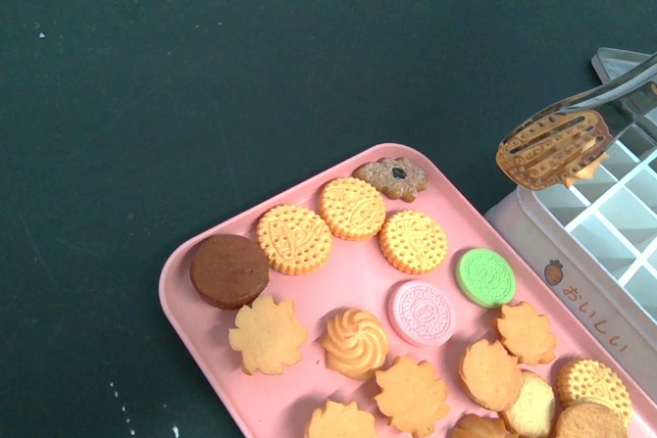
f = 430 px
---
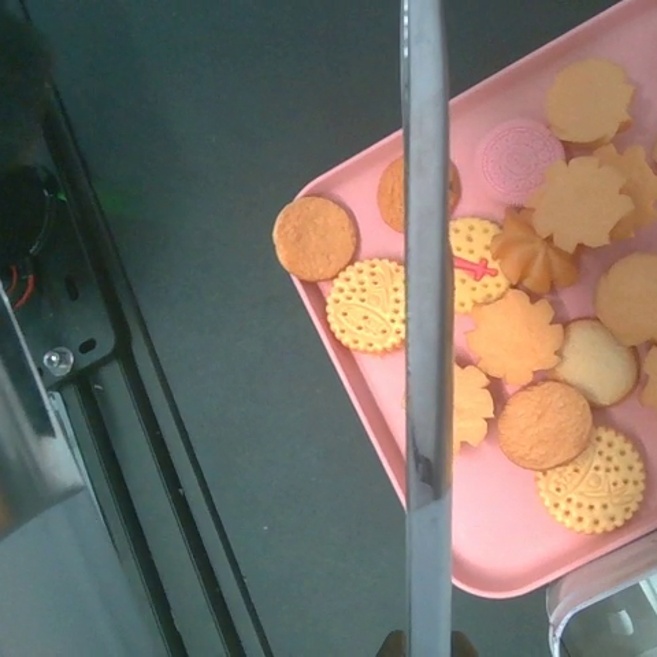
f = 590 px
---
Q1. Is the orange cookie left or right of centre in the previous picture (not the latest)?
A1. right

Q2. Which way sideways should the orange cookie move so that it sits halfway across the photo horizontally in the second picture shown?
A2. left

